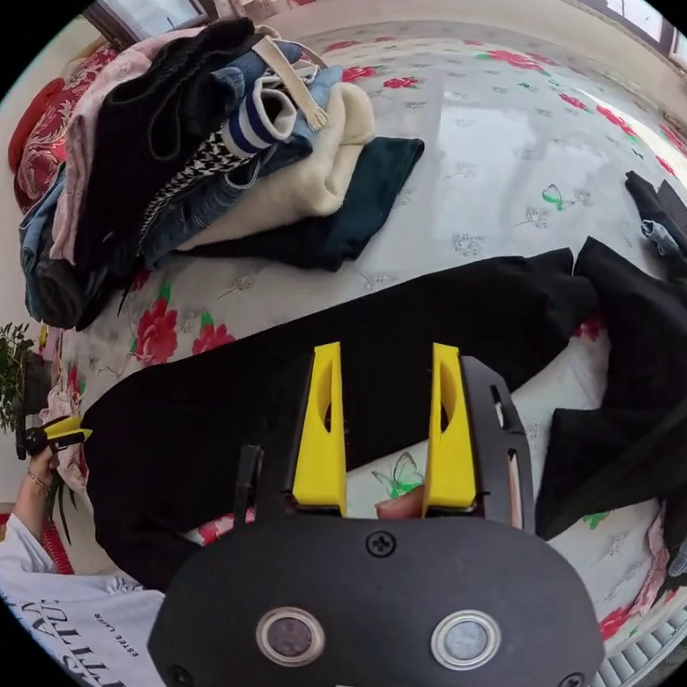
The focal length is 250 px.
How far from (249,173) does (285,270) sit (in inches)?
8.78

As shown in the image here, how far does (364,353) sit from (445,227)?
300mm

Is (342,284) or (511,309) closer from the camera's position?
(511,309)

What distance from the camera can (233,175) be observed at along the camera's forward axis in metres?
0.32

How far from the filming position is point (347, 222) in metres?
0.44

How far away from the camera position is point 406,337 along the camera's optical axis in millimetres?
390

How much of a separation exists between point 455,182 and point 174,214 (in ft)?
2.00

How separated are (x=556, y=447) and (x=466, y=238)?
407 millimetres

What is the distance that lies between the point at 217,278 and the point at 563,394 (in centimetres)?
77.9

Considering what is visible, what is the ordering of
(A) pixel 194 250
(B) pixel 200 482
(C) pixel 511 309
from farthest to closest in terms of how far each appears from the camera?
(A) pixel 194 250 → (B) pixel 200 482 → (C) pixel 511 309

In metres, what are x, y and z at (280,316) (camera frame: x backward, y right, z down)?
(-0.497, -0.129, -0.055)

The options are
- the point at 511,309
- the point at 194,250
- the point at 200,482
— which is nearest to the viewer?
the point at 511,309

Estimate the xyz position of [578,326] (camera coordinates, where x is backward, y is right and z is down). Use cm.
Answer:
(-31.3, 41.4, -3.4)

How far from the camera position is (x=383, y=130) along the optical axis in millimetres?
542

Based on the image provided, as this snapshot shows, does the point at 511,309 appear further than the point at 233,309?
No

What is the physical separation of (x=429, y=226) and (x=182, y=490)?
79.6 centimetres

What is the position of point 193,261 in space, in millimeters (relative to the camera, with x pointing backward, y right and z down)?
(-623, -430, -232)

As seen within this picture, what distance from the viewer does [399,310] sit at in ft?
1.31

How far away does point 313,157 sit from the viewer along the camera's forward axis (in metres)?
0.35

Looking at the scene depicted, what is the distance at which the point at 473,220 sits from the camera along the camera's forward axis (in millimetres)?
424

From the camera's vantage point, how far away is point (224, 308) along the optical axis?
0.55 metres

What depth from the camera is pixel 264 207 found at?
421 millimetres
